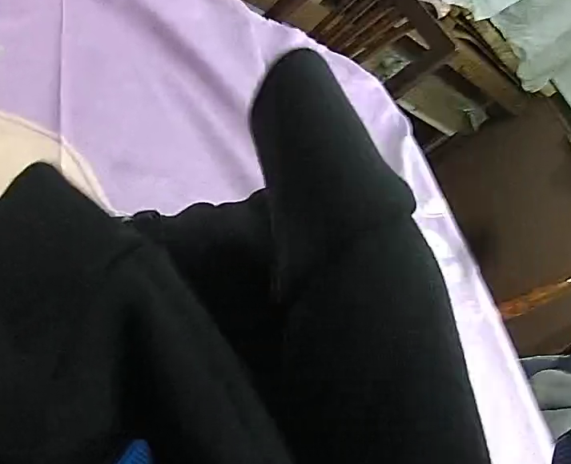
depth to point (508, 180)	1.57 m
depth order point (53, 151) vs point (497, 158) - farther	point (497, 158)
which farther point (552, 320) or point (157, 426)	point (552, 320)
